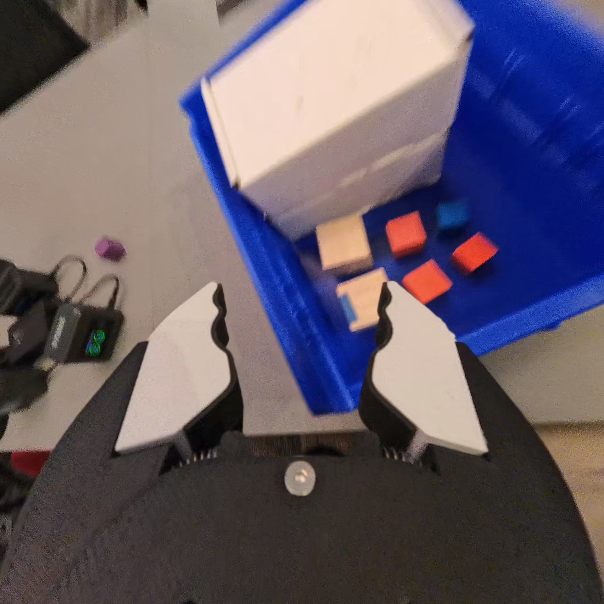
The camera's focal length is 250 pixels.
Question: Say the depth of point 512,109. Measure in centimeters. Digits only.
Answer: 17.8

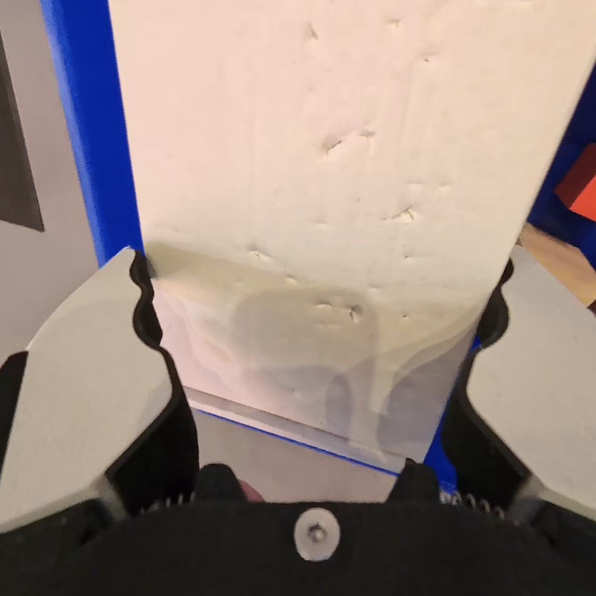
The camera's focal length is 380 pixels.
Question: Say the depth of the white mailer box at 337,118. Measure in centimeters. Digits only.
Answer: 8.5

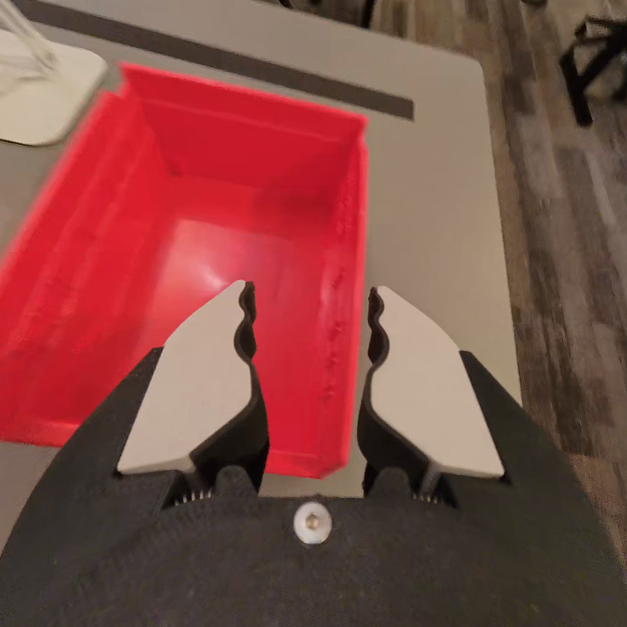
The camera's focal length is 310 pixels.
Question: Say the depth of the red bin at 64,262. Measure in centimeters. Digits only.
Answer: 21.7

